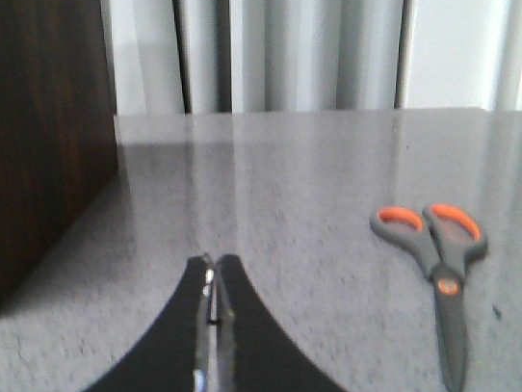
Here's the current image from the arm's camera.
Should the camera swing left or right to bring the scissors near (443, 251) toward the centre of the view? Right
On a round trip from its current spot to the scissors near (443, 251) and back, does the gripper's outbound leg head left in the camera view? No
